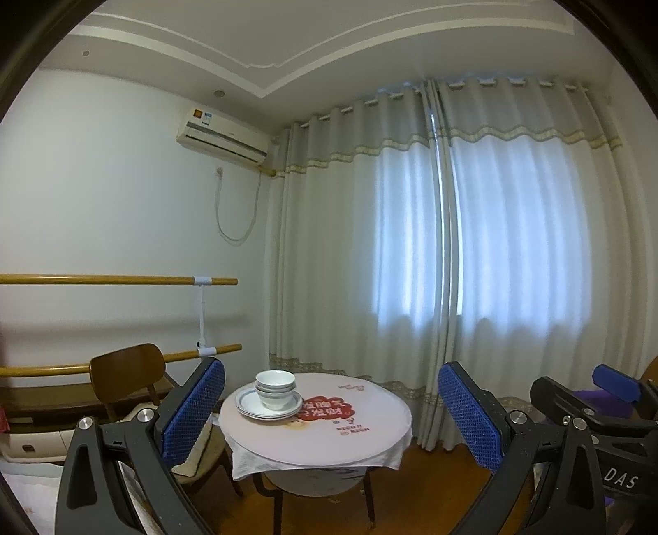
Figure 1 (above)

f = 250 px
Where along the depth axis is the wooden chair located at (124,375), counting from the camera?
Roughly 0.8 m
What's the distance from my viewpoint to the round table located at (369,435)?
Roughly 0.6 m
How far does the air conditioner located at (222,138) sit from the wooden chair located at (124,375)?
Roughly 1.9 m
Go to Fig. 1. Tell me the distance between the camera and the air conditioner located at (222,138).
Roughly 1.8 m
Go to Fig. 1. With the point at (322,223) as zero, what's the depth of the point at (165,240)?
Roughly -0.4 m
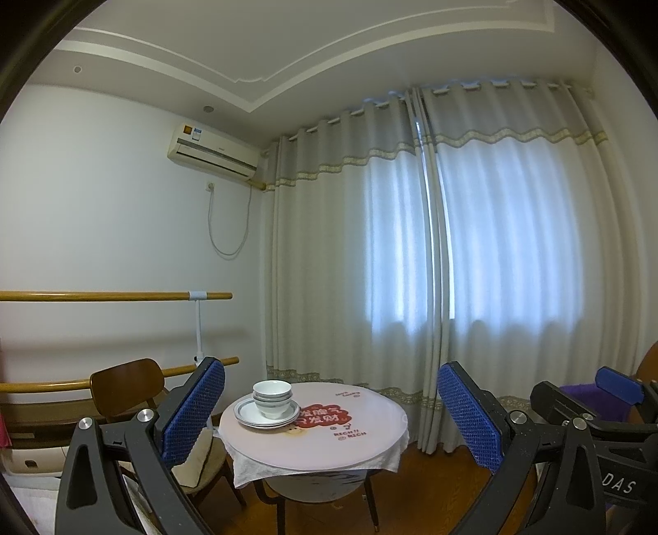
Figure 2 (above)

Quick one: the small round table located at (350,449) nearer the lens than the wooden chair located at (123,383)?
Yes
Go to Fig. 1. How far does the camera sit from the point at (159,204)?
Roughly 1.5 m
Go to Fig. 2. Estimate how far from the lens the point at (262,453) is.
Roughly 0.5 m
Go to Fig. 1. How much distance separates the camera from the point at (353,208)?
Roughly 1.8 m
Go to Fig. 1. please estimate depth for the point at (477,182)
Roughly 1.3 m
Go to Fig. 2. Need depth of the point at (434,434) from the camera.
Roughly 1.4 m
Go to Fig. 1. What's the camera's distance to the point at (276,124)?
Roughly 2.2 m
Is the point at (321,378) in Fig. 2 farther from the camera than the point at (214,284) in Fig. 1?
Yes
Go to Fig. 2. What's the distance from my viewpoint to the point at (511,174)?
Roughly 1.2 m
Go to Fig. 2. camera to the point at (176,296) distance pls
Roughly 1.4 m
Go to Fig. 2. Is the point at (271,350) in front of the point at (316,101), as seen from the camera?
No
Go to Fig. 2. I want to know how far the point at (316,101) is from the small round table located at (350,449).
Roughly 2.3 m
